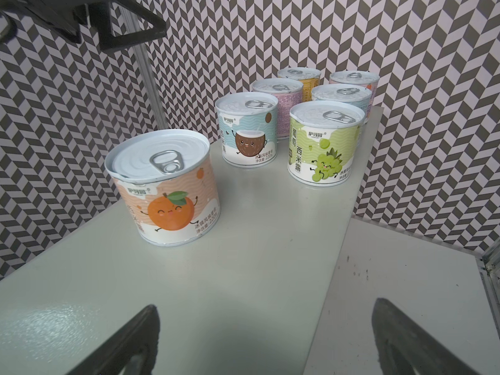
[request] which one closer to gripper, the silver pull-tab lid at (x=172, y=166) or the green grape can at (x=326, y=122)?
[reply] the silver pull-tab lid
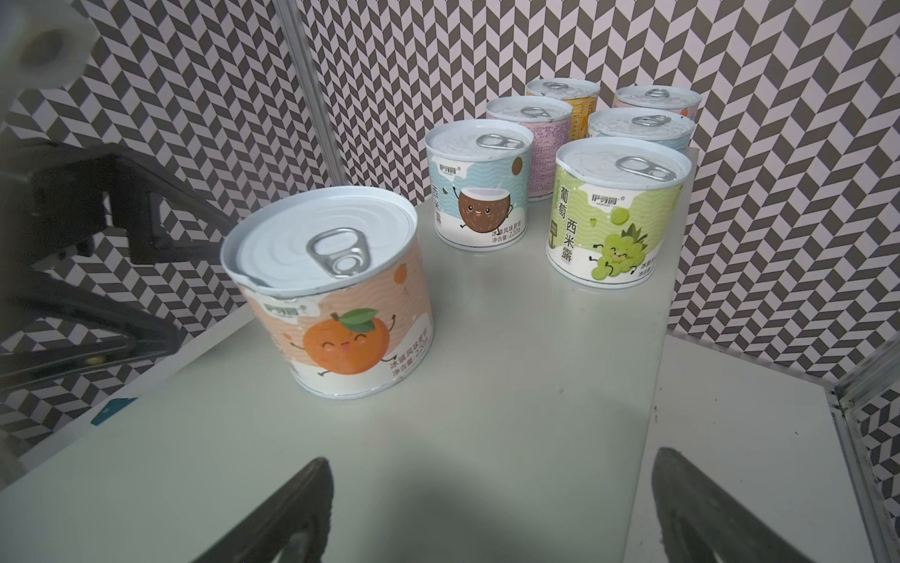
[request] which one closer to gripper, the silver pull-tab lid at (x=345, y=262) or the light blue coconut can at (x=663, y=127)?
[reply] the silver pull-tab lid
